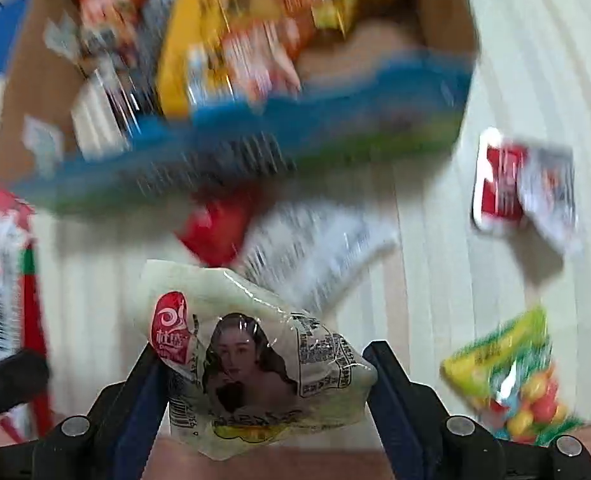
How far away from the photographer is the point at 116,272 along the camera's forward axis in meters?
0.349

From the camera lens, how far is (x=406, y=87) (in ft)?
0.634

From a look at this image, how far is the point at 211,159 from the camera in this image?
0.267 m

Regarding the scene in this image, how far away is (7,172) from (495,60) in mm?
433

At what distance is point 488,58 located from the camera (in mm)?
282

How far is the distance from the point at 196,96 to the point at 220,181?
2.87 inches

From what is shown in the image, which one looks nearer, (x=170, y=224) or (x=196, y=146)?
(x=196, y=146)

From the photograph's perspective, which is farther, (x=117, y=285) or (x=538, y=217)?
(x=117, y=285)

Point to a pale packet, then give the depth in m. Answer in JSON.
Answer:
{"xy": [263, 374], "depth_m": 0.093}

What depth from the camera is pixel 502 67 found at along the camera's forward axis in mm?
277

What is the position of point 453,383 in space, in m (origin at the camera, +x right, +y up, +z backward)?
(0.115, -0.102, -0.256)

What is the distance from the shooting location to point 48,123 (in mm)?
329

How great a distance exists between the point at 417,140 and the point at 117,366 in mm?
324

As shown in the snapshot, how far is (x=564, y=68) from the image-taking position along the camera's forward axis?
0.261m

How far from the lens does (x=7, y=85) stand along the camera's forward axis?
275mm

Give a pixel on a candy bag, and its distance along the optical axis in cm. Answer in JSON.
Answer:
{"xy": [511, 374], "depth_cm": 23.9}

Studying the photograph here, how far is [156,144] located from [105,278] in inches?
7.15

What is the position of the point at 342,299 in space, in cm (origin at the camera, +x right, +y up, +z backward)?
(3.5, -4.4, -28.9)
